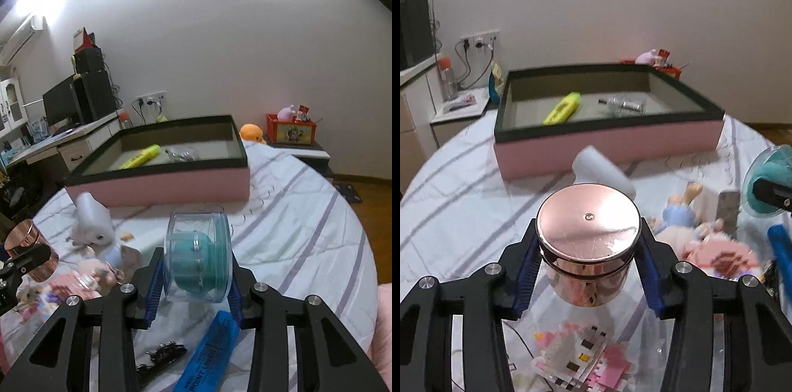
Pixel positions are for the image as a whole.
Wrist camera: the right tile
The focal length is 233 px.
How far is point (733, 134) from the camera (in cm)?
31.8
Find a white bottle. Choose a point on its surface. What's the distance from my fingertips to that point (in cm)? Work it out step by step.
Where the fingertips would meet: pixel (585, 224), depth ≈ 13.1 cm
White bottle: pixel (604, 172), depth ≈ 17.8 cm
Ahead = object depth - fingertip depth = 17.8 - 13.1 = 4.7 cm
Right of the fingertips ≈ 1.5 cm
Down from the fingertips ≈ -2.8 cm
Total distance = sqrt(ahead^2 + right^2 + down^2) = sqrt(4.7^2 + 1.5^2 + (-2.8)^2) = 5.7 cm
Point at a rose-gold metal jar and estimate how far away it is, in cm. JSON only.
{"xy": [586, 240], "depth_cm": 8.9}
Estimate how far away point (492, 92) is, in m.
1.14
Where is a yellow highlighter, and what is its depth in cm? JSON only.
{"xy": [563, 108], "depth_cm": 34.1}
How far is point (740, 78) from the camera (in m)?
1.55
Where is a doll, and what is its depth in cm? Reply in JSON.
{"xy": [681, 213], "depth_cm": 17.3}
